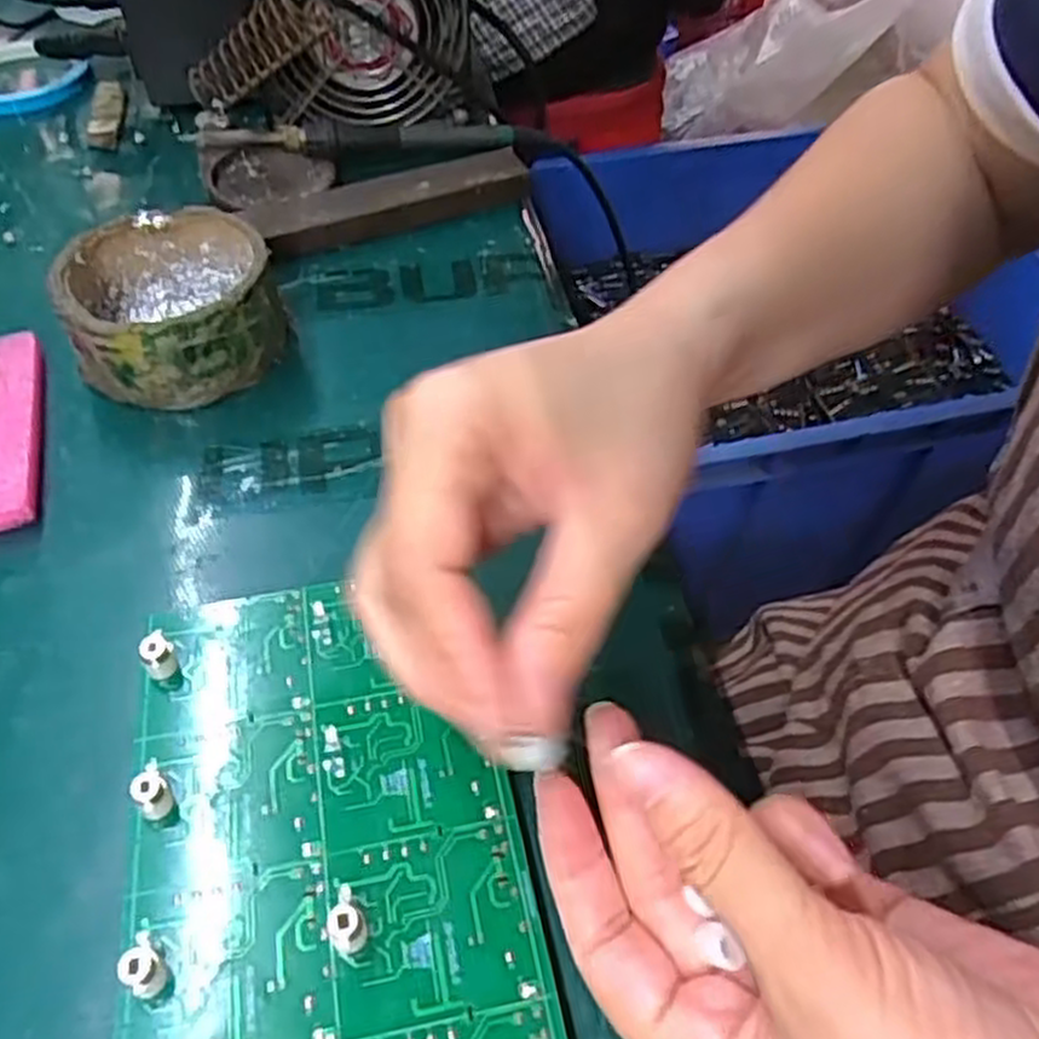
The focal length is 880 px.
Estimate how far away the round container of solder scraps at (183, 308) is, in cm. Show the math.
Edges: (53, 308), (284, 309)
Actual span ≈ 10.0 cm
Span in the image = √((284 - 53)² + (309 - 308)²) = 231 px
Depth = focal length · actual span / span in the image = 880 · 10.0 / 231 = 38.1 cm
